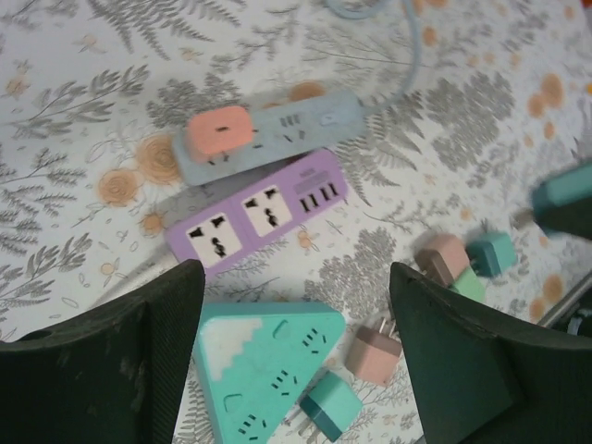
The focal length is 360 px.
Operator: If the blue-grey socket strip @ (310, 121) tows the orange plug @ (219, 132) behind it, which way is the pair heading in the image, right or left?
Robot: right
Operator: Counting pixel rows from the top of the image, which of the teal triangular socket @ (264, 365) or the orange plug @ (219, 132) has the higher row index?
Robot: the teal triangular socket
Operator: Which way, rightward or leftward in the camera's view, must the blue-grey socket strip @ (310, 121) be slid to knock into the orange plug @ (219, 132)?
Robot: leftward
